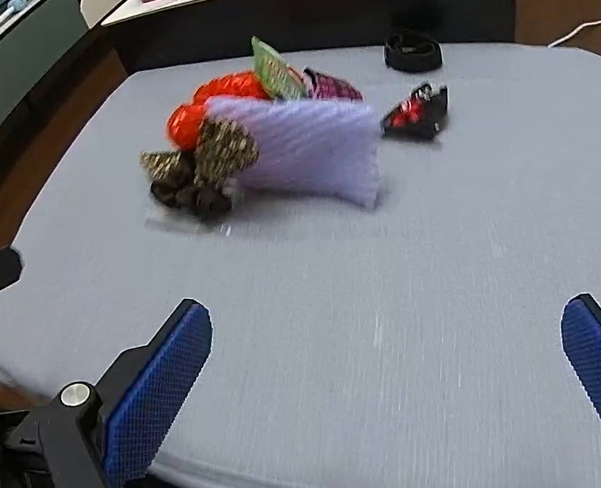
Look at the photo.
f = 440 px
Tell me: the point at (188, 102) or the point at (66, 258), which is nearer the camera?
The point at (66, 258) is closer to the camera.

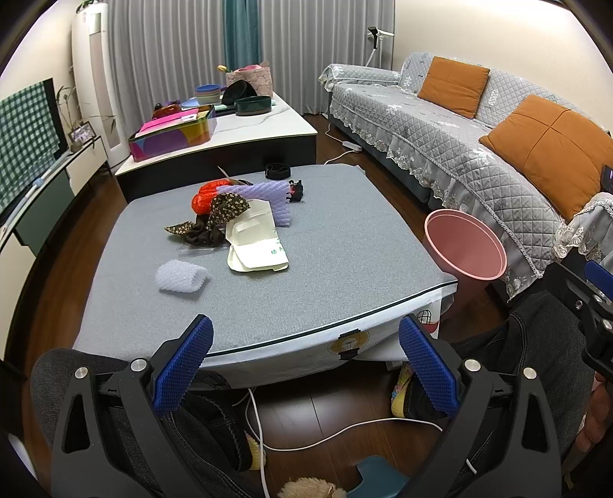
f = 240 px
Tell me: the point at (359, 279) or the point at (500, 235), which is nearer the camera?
The point at (359, 279) is closer to the camera.

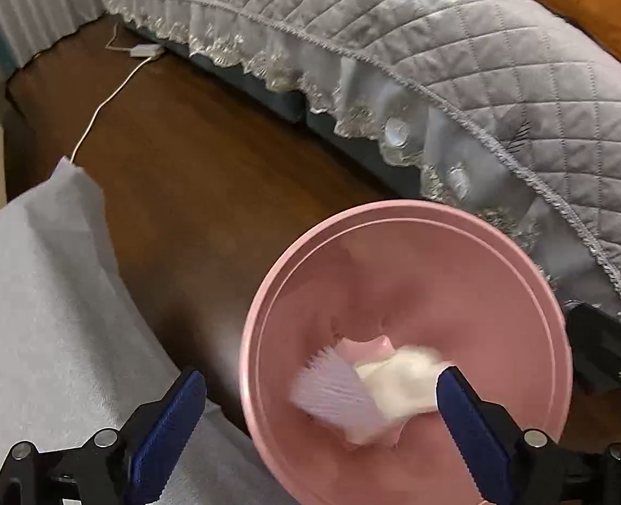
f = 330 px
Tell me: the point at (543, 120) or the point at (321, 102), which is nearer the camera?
The point at (543, 120) is closer to the camera.

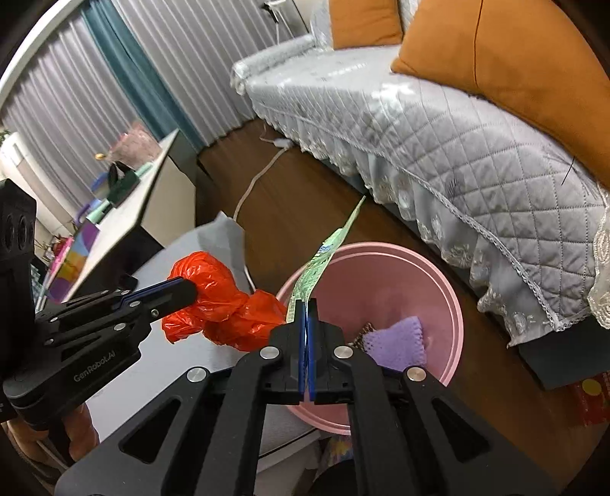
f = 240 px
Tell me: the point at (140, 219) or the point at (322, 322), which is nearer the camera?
The point at (322, 322) is closer to the camera.

